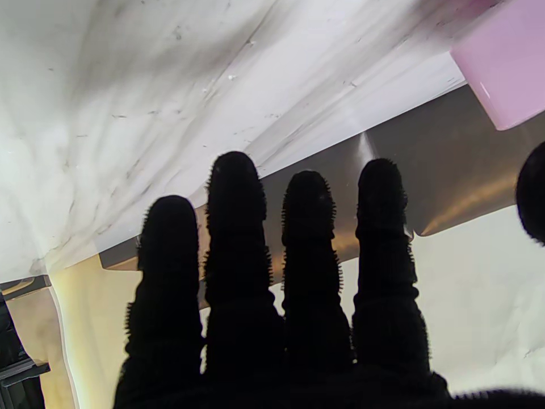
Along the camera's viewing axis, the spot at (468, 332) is 38.9 centimetres out.
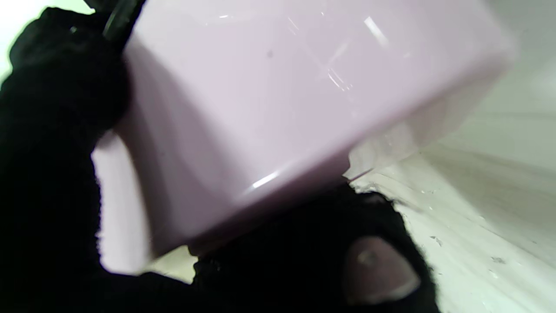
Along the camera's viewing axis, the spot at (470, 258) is 18.2 centimetres out.
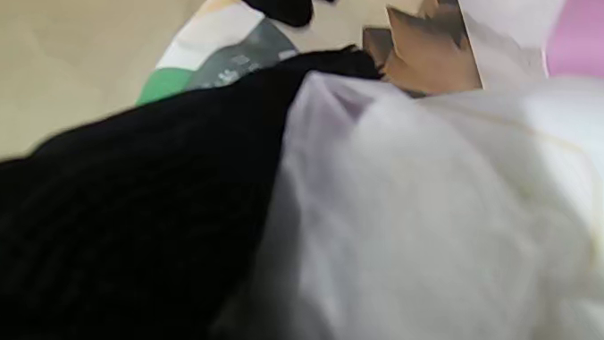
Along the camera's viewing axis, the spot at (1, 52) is 74.0 centimetres out.
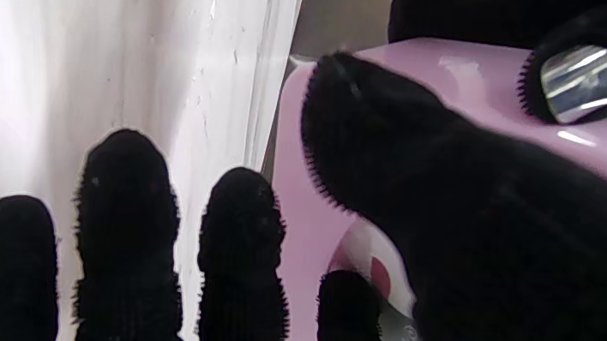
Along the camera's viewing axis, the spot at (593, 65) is 12.2 centimetres out.
